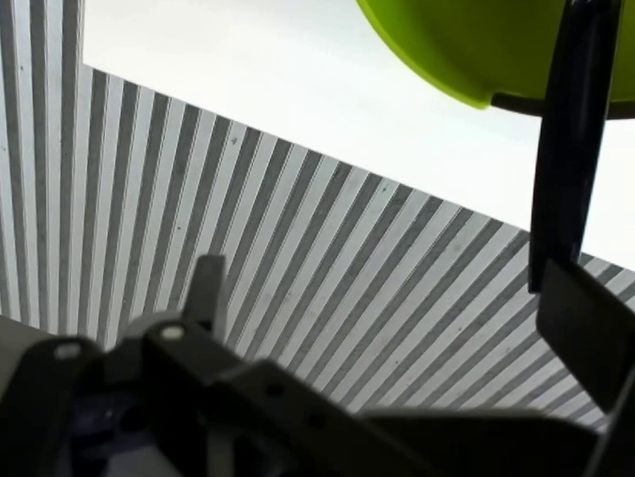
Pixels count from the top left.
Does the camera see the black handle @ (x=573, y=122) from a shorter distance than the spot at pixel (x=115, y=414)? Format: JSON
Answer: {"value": false}
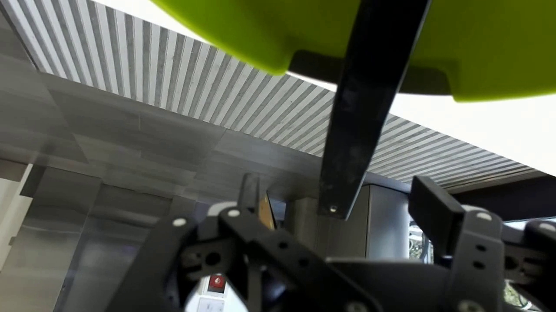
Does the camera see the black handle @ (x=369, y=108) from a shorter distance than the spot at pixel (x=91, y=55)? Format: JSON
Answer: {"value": true}
